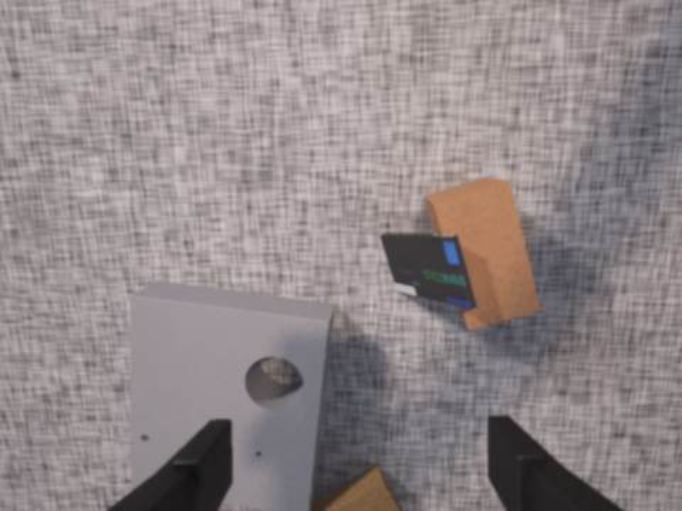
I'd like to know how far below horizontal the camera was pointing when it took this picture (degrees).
76

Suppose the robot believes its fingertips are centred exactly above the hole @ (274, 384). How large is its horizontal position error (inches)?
4

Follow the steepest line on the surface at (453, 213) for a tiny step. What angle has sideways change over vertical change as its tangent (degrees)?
90

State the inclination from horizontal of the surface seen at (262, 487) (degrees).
0

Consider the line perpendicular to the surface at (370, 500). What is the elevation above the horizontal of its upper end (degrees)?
75

